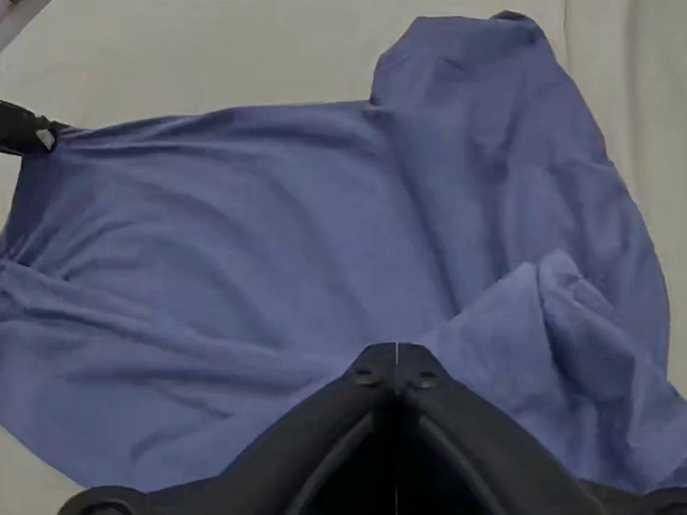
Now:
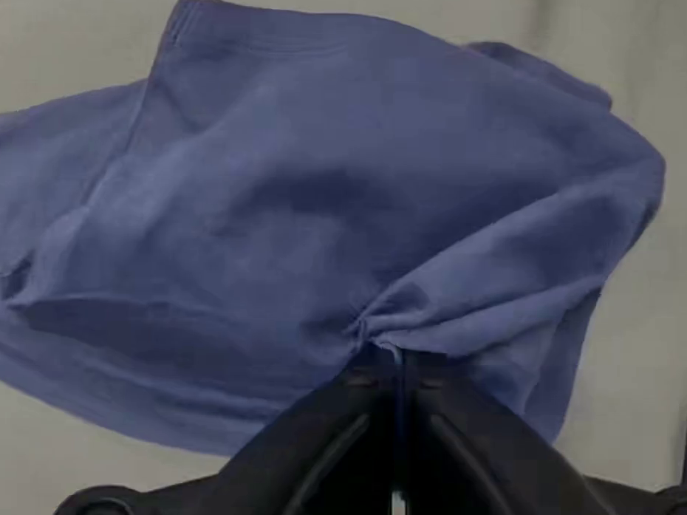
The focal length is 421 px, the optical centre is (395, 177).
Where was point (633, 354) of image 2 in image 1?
out of view
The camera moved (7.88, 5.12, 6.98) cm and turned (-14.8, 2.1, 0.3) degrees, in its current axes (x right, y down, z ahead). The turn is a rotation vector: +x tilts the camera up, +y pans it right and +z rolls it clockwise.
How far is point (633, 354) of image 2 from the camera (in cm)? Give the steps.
Same point in image 1: out of view, so can't triangulate
Estimated depth ≈ 12.2 cm
